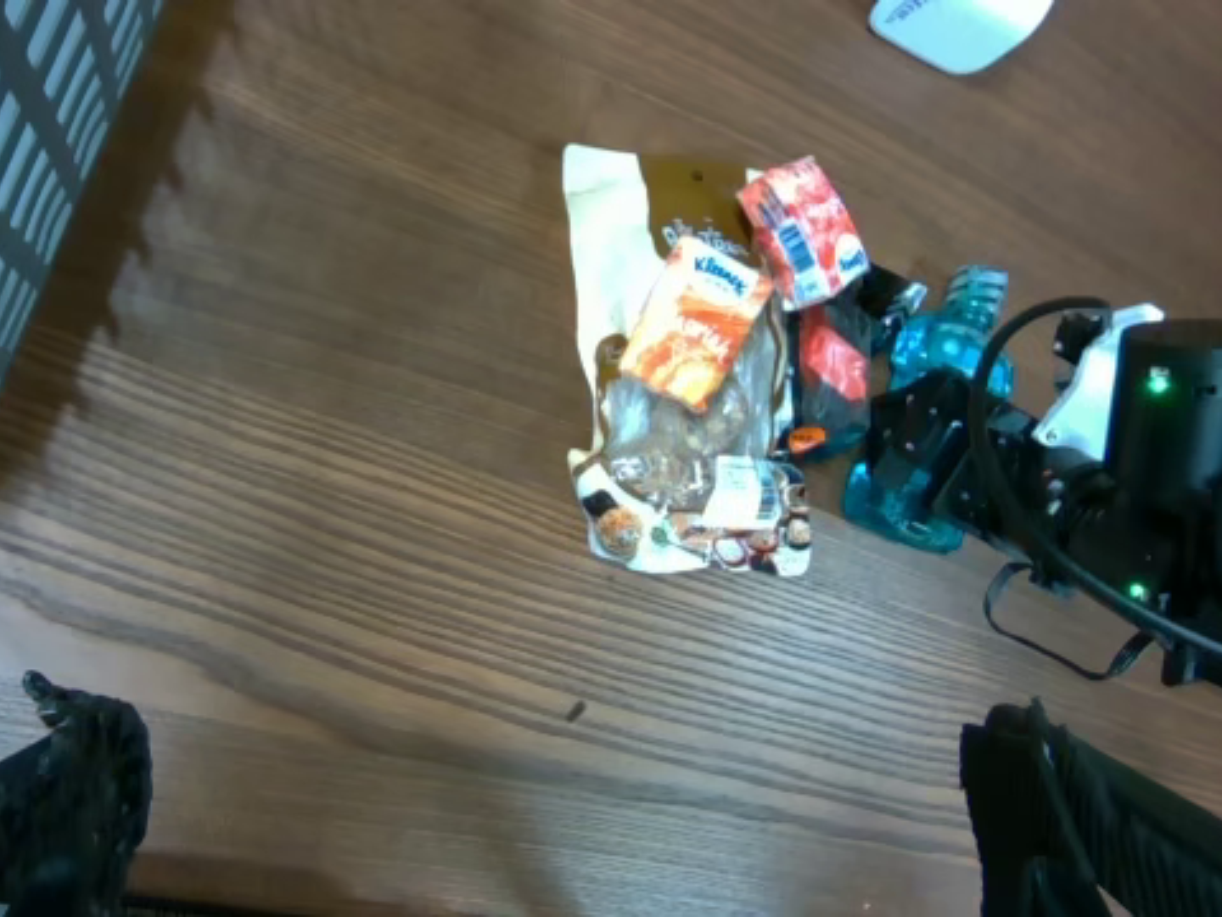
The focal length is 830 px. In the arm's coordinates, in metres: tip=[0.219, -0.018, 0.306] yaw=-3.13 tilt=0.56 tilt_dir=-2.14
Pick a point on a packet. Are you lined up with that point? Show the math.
Packet: at (810, 245)
Where the gripper would land: (345, 531)
Offset right in the picture ≈ 0.231 m
Offset up in the picture ≈ 0.148 m
Picture right, in the arm's axes = (cos(yaw), sin(yaw)) = (cos(-3.13), sin(-3.13)) = (-1.000, -0.012)
Picture up, in the arm's axes = (-sin(yaw), cos(yaw)) = (0.012, -1.000)
Move = offset right · picture right + offset up · picture up = 0.231 · (-1.000, -0.012) + 0.148 · (0.012, -1.000) = (-0.229, -0.151) m
Goal = tip + move = (0.219, -0.018) + (-0.229, -0.151) = (-0.010, -0.169) m
Distance to move = √((-0.229)² + (-0.151)²) = 0.274 m
Lined up (within 0.02 m)? 0.274 ≥ 0.02, so no
